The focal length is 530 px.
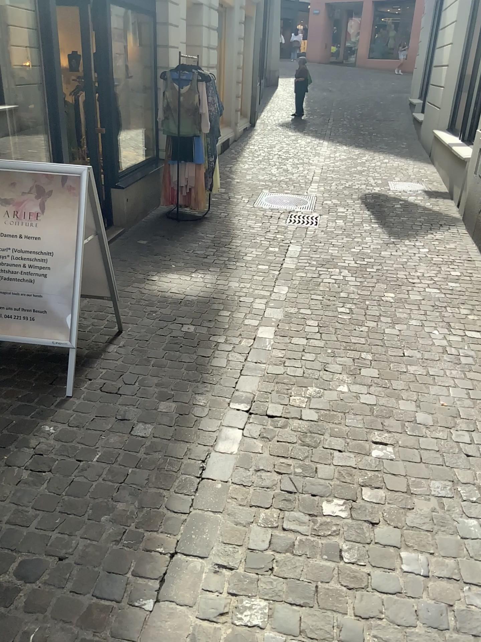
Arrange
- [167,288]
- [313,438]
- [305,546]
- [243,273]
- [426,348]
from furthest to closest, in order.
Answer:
1. [243,273]
2. [167,288]
3. [426,348]
4. [313,438]
5. [305,546]

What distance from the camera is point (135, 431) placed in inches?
98.7

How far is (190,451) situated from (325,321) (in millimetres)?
1706

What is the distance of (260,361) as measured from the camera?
3195mm

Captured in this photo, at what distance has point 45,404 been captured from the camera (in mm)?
2656

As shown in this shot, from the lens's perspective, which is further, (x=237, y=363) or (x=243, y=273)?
(x=243, y=273)

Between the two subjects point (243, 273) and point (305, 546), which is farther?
point (243, 273)

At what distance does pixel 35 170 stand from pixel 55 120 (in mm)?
1760

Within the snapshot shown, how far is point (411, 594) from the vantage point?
1.75 meters

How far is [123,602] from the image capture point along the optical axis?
168 cm

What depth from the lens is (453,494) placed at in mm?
2191

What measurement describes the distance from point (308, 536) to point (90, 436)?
109 cm

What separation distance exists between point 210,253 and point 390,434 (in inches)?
113

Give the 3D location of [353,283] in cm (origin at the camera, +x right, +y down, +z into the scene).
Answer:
(96, -26, 448)

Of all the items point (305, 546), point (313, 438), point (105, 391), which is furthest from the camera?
point (105, 391)

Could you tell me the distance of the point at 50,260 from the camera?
269 cm

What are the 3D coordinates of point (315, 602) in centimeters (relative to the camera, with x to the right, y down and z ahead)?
(24, 92, 171)

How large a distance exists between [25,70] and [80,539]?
337 centimetres

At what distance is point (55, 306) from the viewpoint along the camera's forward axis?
2.71 metres

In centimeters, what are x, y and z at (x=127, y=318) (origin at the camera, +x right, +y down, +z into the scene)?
(-77, 3, 365)

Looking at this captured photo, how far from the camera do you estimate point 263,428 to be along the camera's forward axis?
2.56 metres

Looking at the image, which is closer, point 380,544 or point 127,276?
point 380,544

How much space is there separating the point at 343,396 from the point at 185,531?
1.23 m
